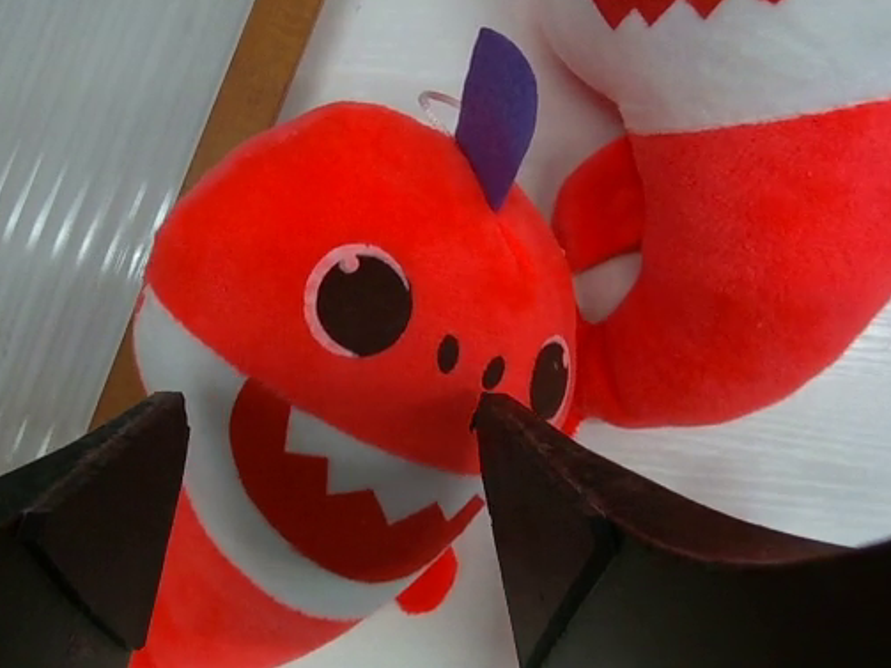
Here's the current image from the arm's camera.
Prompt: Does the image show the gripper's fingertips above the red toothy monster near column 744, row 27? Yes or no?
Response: No.

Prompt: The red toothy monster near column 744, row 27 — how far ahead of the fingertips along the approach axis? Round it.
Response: To be level with the red toothy monster near column 744, row 27, the gripper must still advance 6cm.

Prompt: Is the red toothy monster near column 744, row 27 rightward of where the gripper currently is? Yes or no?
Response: yes

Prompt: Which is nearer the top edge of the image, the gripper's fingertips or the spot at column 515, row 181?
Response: The spot at column 515, row 181 is closer to the top edge than the gripper's fingertips.

